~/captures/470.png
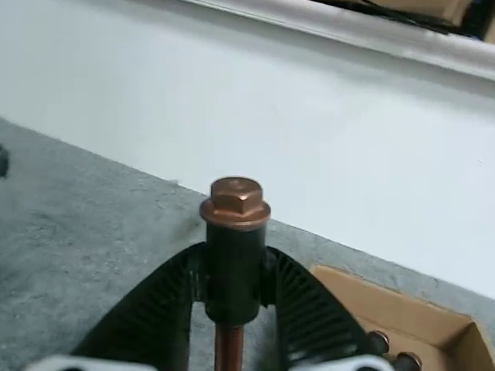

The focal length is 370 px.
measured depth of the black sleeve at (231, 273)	5 inches
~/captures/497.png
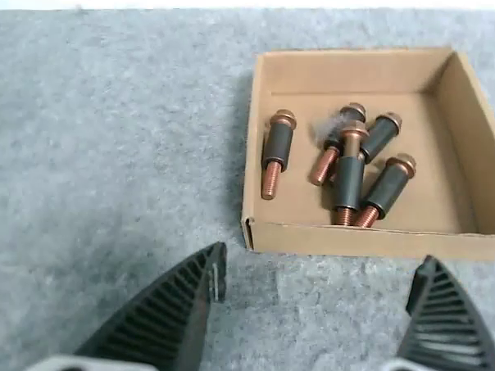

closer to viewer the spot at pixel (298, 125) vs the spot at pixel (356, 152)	The spot at pixel (356, 152)
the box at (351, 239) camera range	8 inches
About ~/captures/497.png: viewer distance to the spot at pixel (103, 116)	13 inches
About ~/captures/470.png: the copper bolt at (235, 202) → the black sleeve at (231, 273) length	1 inch
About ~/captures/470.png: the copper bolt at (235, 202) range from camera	4 inches
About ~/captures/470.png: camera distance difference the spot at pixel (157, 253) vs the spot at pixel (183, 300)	11 inches
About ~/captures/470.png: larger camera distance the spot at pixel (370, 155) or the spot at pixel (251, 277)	The spot at pixel (370, 155)
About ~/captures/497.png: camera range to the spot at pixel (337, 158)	11 inches
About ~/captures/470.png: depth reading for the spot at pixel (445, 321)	13 inches
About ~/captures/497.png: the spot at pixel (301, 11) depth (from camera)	16 inches
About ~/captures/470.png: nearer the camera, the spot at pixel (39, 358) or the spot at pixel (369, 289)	The spot at pixel (39, 358)
